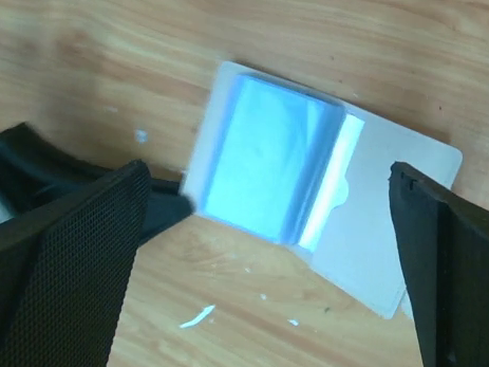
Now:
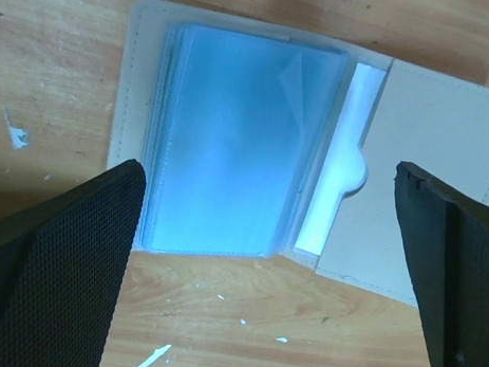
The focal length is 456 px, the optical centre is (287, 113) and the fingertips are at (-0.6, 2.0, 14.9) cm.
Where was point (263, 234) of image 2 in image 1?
[275, 222]
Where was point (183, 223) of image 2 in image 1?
[225, 201]
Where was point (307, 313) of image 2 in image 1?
[312, 300]
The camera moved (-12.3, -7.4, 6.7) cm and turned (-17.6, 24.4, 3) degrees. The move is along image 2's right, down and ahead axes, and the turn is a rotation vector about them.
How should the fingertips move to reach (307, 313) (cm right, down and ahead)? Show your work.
Same point in image 1: (312, 300)
Lens distortion: small
Corrected for the turn = (312, 300) rotated by (17.6, -24.4, -3) degrees = (120, 159)
Shift in x = 120 - 307 = -187 px
Pixels from centre = 120 - 287 = -167 px
Depth = (focal length * move right - pixels from centre * move ahead) / shift = (456 * (-12.3) - (-167) * 6.7) / (-187) = (-5608.8 - (-1118.9)) / (-187) = -4489.9 / (-187) = 24.0 cm
Right of the camera = (x - centre x) * depth / focal length = (307 - 287) * 24.0 / 456 = 1.1 cm
Down from the camera = (y - centre y) * depth / focal length = (313 - 113) * 24.0 / 456 = 10.5 cm
Offset = (right, down, depth) - fingertips = (1.1, 10.5, 24.0) - (-0.6, 2.0, 14.9) = (1.7, 8.5, 9.1) cm
Would closing now pinch that exact spot? no
